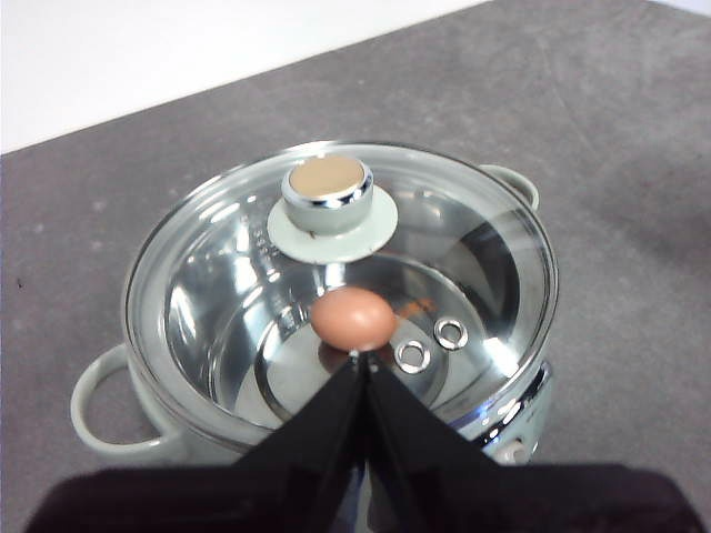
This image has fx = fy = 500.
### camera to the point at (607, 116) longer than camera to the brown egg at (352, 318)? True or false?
True

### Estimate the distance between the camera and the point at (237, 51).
75.0 cm

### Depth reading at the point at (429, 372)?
33.0 cm

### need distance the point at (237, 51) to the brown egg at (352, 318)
60.2 cm

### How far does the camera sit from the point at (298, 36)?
78.2 cm

